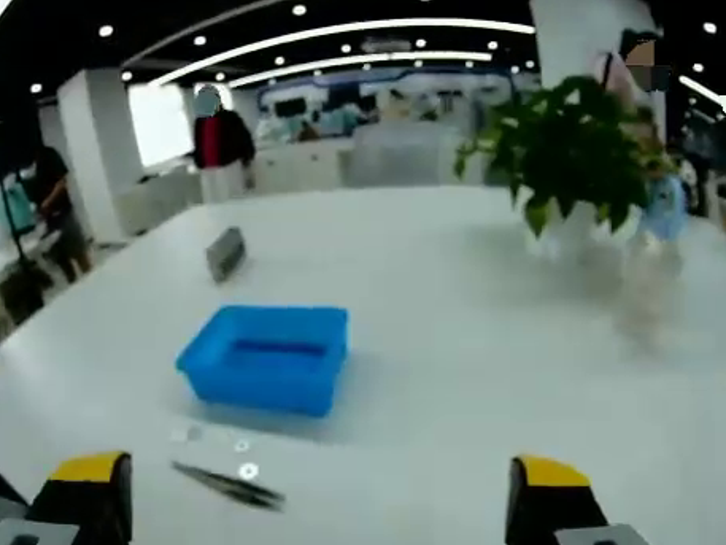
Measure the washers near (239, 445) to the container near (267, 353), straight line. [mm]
138 mm
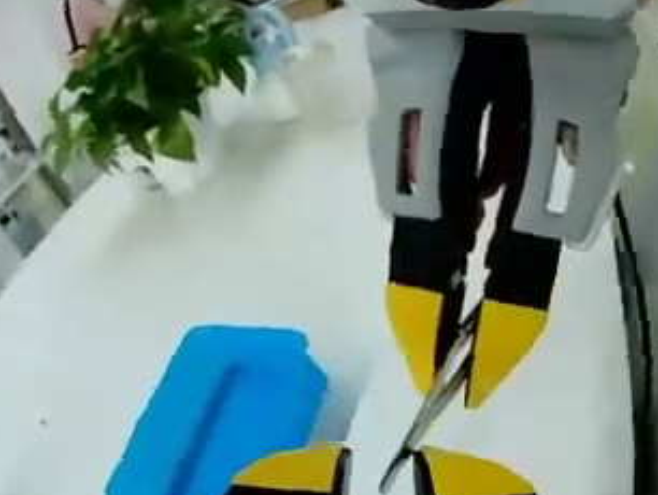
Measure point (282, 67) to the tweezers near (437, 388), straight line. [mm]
536 mm
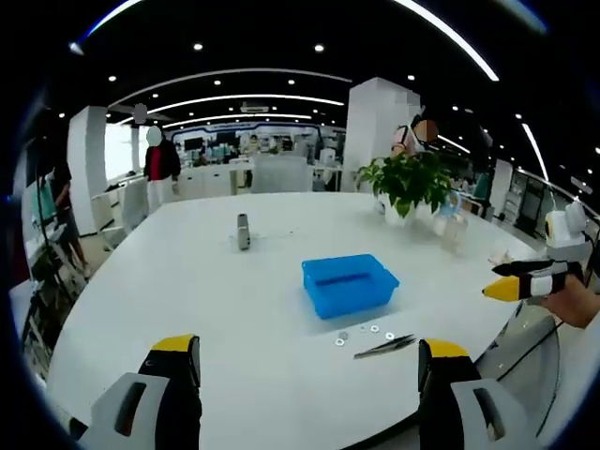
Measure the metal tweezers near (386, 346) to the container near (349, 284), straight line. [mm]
173 mm
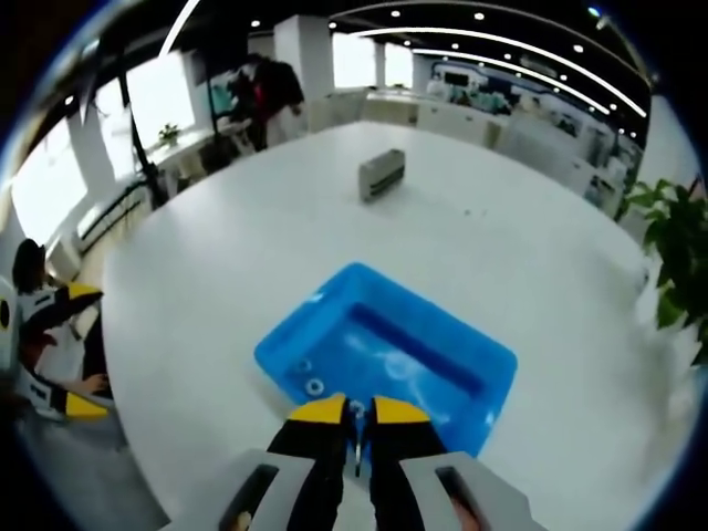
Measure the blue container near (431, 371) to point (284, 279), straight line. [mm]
195 mm
